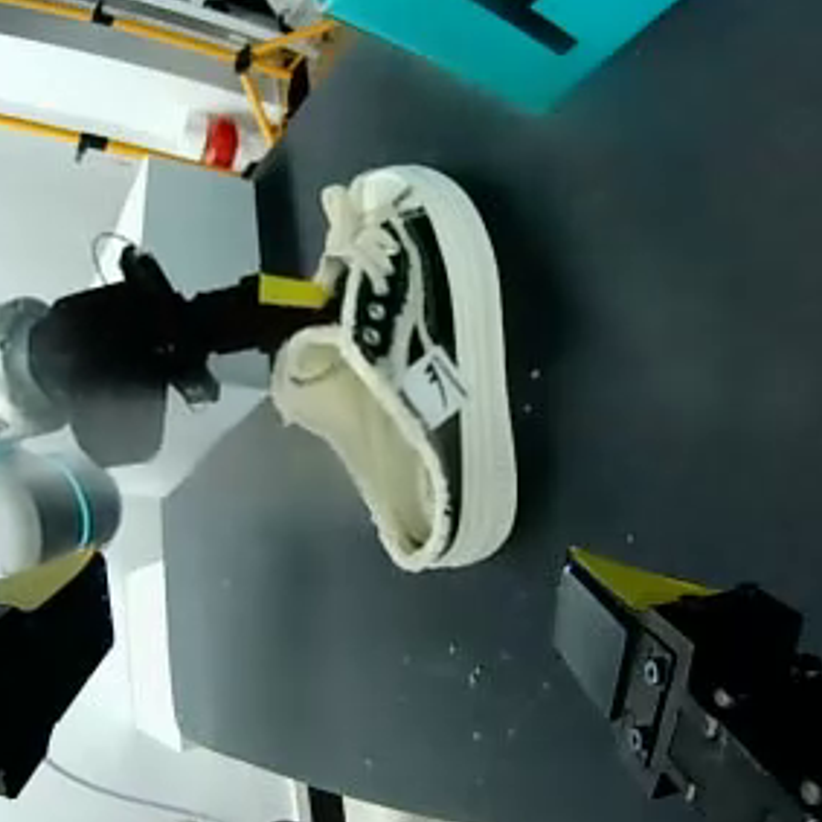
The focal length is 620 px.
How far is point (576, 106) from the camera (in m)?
0.317
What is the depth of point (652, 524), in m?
0.245
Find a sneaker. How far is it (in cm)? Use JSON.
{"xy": [402, 384], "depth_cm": 32.1}
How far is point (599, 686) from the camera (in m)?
0.079
